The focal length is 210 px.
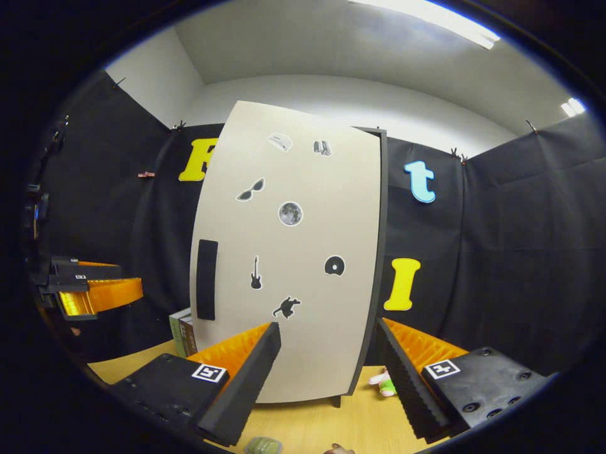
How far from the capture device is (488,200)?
660 millimetres

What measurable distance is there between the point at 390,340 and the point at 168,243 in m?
0.959

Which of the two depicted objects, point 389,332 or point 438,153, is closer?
point 389,332

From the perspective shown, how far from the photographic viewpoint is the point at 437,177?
2.581 feet

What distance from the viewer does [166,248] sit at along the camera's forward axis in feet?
2.556

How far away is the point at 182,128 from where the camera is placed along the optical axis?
93.4 cm

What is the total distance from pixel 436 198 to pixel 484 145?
76.8 cm

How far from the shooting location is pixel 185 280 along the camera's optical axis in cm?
76.9

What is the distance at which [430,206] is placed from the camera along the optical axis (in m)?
0.761

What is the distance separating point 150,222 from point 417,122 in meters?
1.607

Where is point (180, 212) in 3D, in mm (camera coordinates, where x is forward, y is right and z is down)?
(819, -571, -77)

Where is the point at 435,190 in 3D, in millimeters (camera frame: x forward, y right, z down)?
(775, 603, -200)

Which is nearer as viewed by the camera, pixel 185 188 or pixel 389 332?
pixel 389 332

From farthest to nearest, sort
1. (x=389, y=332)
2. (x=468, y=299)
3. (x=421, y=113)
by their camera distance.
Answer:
(x=421, y=113) → (x=468, y=299) → (x=389, y=332)

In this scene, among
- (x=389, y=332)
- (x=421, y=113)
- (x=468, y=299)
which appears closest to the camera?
(x=389, y=332)

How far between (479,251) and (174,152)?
1650 mm

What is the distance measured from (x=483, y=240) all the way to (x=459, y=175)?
38.9cm

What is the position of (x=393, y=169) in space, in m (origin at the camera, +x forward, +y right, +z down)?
(0.808, 0.399, -0.298)

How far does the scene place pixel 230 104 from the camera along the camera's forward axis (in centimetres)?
104.5

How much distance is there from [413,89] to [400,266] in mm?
1458

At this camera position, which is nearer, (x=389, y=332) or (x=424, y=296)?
(x=389, y=332)

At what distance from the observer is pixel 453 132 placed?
2.897ft

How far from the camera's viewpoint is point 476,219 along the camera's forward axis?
0.694 metres
